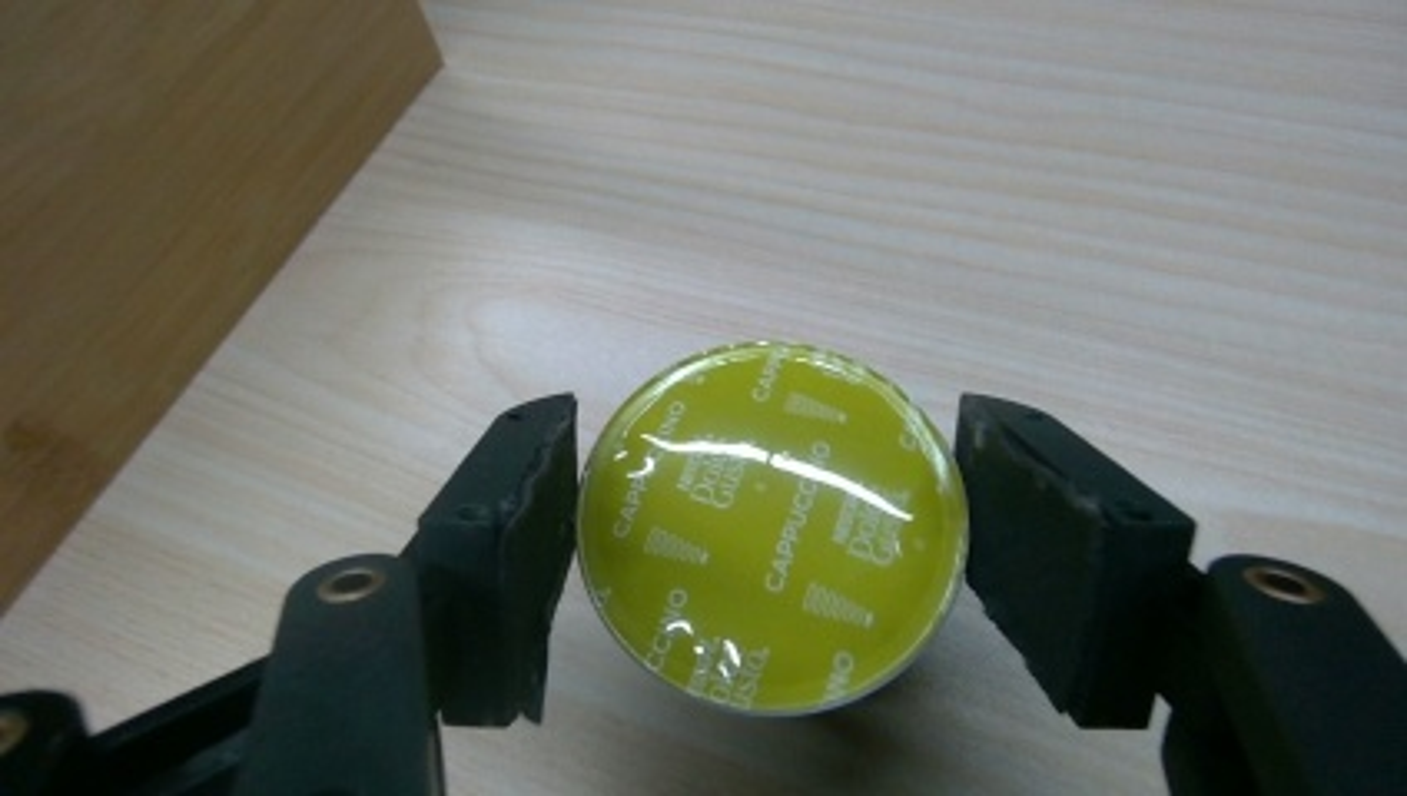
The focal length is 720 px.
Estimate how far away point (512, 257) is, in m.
0.175
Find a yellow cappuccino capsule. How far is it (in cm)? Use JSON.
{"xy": [774, 509], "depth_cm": 8.6}
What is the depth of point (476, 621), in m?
0.069
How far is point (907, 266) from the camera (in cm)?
16.2
